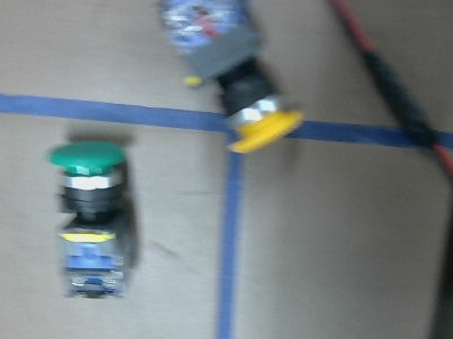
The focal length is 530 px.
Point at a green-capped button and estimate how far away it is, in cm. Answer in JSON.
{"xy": [86, 156], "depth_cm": 26.2}
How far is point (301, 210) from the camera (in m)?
0.300
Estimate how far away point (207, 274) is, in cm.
31.3
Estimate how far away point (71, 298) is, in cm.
31.9
